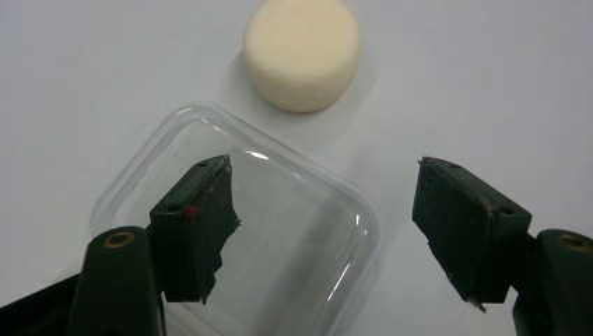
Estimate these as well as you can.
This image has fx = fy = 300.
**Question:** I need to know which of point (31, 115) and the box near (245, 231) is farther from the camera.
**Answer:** point (31, 115)

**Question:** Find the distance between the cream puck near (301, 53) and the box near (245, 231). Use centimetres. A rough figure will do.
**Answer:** 10

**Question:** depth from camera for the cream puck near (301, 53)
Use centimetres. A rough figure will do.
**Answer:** 15

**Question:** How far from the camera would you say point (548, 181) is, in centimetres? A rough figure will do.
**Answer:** 16

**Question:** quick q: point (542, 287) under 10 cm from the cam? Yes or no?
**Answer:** Yes.

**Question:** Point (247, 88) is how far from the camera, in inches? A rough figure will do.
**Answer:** 8

